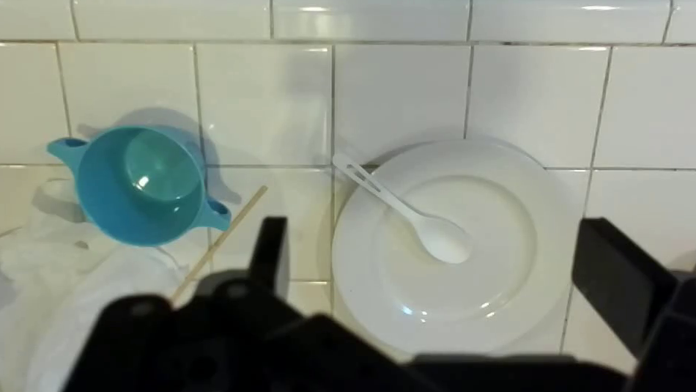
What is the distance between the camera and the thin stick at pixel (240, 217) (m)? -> Maybe 0.480 m.
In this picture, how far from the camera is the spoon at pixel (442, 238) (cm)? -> It's 48.3 cm away.
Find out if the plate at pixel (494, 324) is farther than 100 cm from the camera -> no
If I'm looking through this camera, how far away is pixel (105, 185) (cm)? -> That's 44.1 cm.
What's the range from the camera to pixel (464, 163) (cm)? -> Looks like 45.3 cm.
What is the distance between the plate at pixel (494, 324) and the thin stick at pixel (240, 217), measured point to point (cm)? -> I'd say 25.5 cm.
